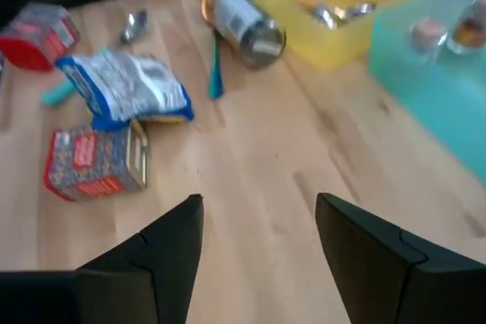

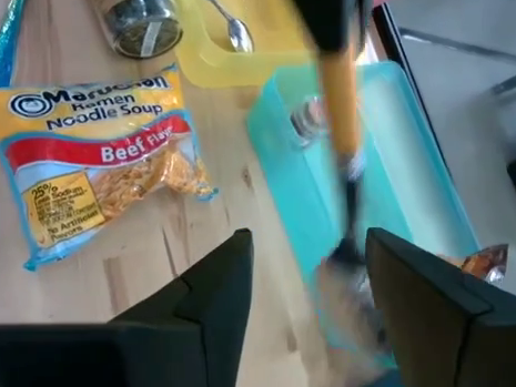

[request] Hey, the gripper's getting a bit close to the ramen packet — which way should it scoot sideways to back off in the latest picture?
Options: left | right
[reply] right
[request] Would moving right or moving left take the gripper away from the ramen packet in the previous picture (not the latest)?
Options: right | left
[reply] right
